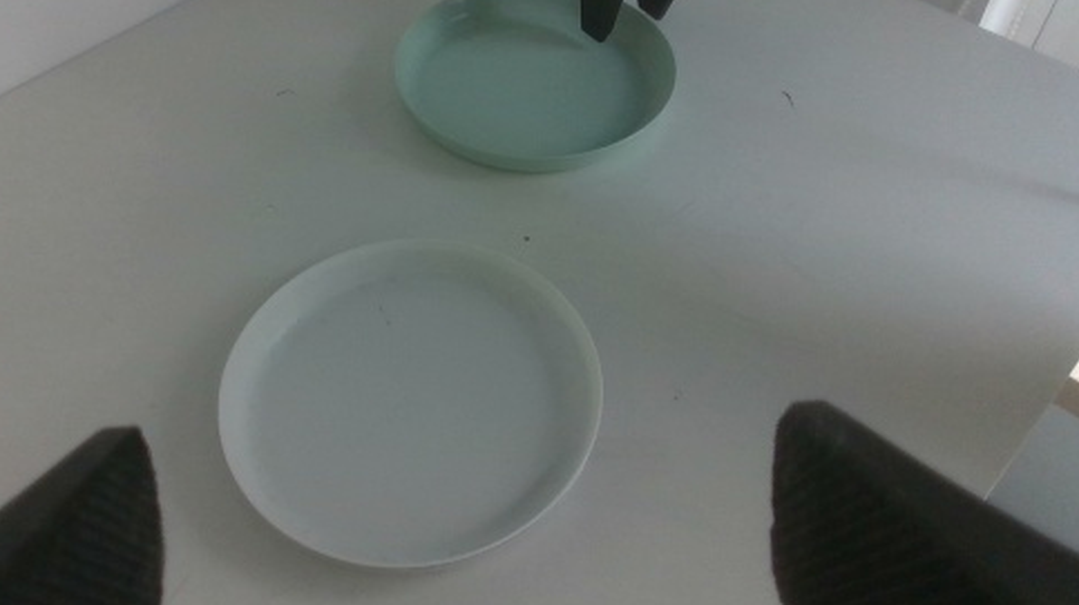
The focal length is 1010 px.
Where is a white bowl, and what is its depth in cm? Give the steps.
Pixel: (405, 402)
Endpoints: (217, 406), (602, 406)
Size in pixels = 602 - 217 = 385 px
Real size ≈ 19.0 cm
Distance from the camera = focal length · real size / size in pixels = 1010 · 19.0 / 385 = 49.8 cm
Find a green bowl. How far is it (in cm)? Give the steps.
Pixel: (535, 74)
Endpoints: (396, 77), (675, 77)
Size in pixels = 675 - 396 = 279 px
Real size ≈ 18.8 cm
Distance from the camera = focal length · real size / size in pixels = 1010 · 18.8 / 279 = 68.1 cm
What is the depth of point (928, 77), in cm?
70.0
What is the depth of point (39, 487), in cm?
9.9
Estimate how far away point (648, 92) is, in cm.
68.3
